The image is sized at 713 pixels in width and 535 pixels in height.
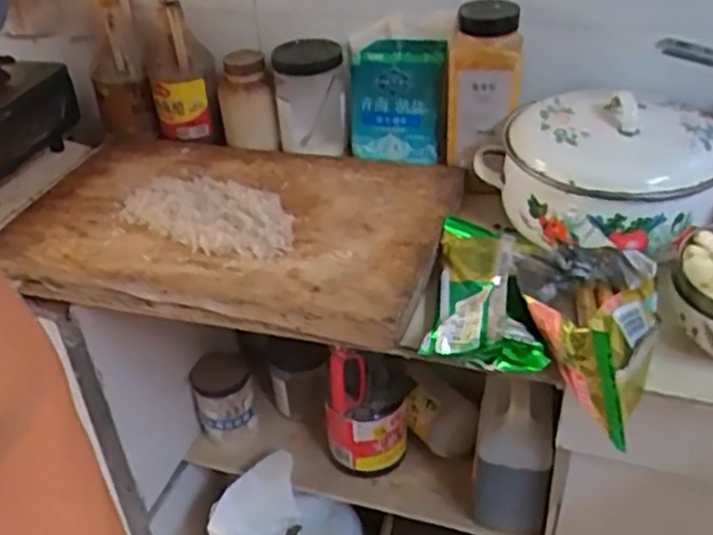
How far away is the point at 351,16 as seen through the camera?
34.93 inches

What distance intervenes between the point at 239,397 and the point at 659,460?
0.57 metres

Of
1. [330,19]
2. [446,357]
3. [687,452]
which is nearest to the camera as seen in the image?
[446,357]

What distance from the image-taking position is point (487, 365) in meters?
0.63

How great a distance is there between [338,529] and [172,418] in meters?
0.30

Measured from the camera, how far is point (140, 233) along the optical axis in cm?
78.6

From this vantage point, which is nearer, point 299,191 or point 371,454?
point 299,191

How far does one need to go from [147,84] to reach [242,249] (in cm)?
37.9

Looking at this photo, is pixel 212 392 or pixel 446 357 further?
pixel 212 392

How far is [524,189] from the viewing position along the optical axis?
28.56 inches

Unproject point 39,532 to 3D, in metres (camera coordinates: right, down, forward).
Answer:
(-0.123, 0.103, 0.281)

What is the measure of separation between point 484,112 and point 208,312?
37.2 centimetres

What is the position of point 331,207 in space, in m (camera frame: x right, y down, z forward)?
(-0.028, -0.067, 0.806)

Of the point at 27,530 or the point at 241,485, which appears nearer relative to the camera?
the point at 27,530

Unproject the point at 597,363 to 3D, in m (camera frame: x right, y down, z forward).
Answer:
(0.182, 0.073, 0.560)

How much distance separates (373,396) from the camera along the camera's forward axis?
94.1cm

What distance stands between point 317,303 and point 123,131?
19.79 inches

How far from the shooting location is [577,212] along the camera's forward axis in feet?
2.26

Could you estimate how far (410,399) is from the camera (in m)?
1.05

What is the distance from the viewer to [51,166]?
1049mm

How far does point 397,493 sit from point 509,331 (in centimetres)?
51.0

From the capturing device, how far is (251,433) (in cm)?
112.9

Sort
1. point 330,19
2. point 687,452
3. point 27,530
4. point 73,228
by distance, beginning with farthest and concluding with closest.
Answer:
point 330,19 > point 73,228 > point 687,452 > point 27,530
